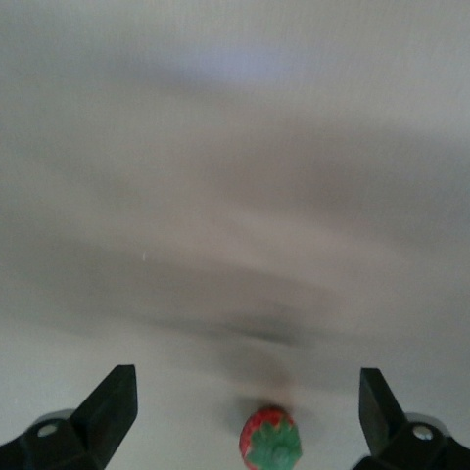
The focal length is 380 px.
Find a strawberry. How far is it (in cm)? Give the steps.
Position in the image: (268, 440)
Edge pixels: (240, 437), (299, 437)
Size in the image = 299 - 240 = 59 px
Real size: about 3.0 cm
Distance from the camera = focal length * real size / size in the image = 380 * 3.0 / 59 = 19.3 cm
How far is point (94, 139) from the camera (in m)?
0.15
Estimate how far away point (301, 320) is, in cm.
17.9
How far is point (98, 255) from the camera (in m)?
0.17
